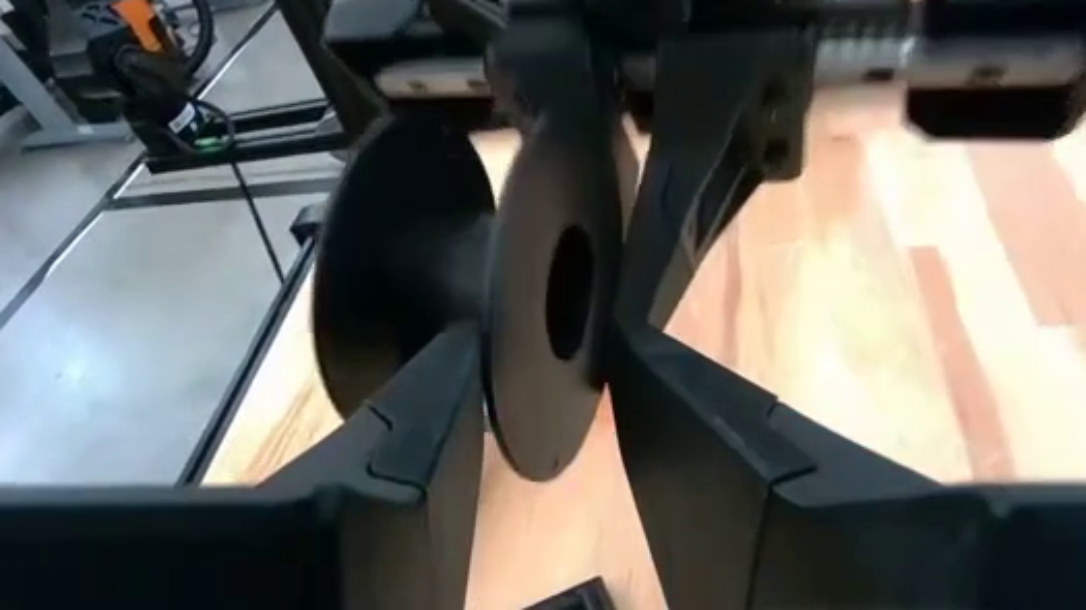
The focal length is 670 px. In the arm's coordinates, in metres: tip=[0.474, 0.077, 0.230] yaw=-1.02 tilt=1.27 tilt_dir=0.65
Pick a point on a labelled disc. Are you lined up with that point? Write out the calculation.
Labelled disc: pixel (555, 251)
Spot straight below the gripper: (541, 351)
Gap right in the picture ≈ 0.005 m
Gap up in the picture ≈ 0.021 m
Picture right, in the arm's axes = (cos(yaw), sin(yaw)) = (cos(-1.02), sin(-1.02)) = (0.523, -0.852)
Picture up, in the arm's axes = (-sin(yaw), cos(yaw)) = (0.852, 0.523)
Move = gap right × picture right + gap up × picture up = 0.005 × (0.523, -0.852) + 0.021 × (0.852, 0.523) = (0.021, 0.007) m
Goal = tip + move = (0.474, 0.077) + (0.021, 0.007) = (0.495, 0.084) m
Length of the move = √(0.021² + 0.007²) = 0.022 m
Lined up (within 0.02 m)? 0.022 ≥ 0.02, so no
